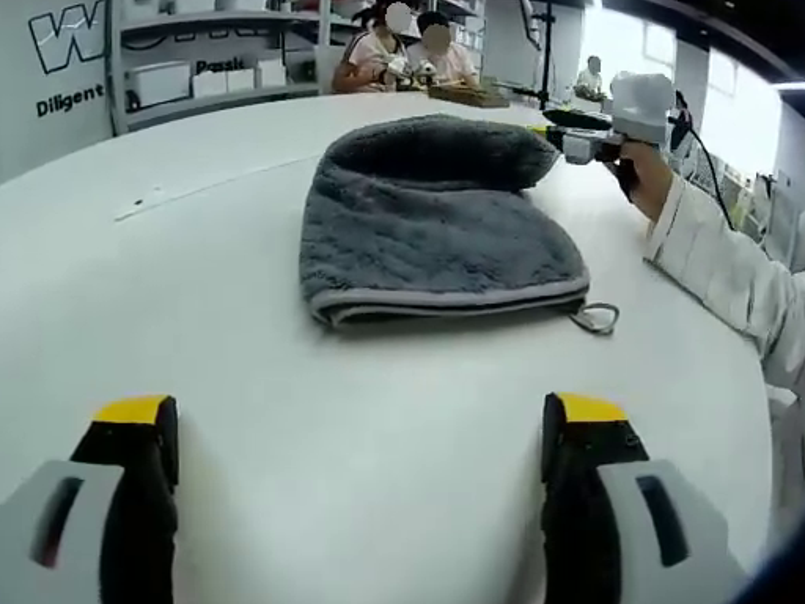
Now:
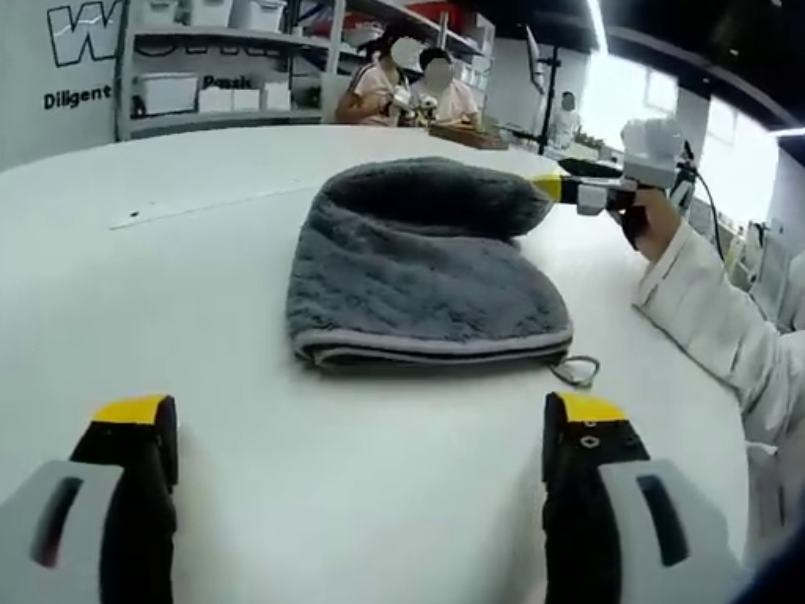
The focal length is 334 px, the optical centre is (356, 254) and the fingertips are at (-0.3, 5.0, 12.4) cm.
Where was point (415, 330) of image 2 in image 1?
[432, 284]
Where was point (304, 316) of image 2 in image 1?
[318, 278]
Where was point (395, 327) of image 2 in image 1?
[411, 282]
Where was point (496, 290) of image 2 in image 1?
[509, 240]
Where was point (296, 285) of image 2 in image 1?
[307, 249]
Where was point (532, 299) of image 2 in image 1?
[545, 247]
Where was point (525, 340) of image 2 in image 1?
[543, 288]
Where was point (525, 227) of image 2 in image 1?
[533, 177]
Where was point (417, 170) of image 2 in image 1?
[419, 128]
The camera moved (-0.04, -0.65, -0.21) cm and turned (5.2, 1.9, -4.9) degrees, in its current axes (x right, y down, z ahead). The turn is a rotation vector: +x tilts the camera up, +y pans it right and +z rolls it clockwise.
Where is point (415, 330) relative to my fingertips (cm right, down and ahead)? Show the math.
Same point in image 1: (432, 284)
Lens distortion: too large to triangulate
Depth by eye ~ 16.9 cm
Right of the camera ~ 3.1 cm
Down from the camera ~ 4.0 cm
Offset = (right, down, depth) - fingertips = (3.1, 4.0, 16.9) - (-0.3, 5.0, 12.4) = (3.4, -1.0, 4.5) cm
Would closing now pinch that exact spot? no
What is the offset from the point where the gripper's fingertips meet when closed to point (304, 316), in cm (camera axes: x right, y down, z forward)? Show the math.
Same point in image 1: (318, 278)
Lens distortion: too large to triangulate
Depth by eye ~ 16.9 cm
Right of the camera ~ -2.7 cm
Down from the camera ~ 3.3 cm
Offset = (right, down, depth) - fingertips = (-2.7, 3.3, 16.9) - (-0.3, 5.0, 12.4) = (-2.4, -1.7, 4.5) cm
Would closing now pinch that exact spot? no
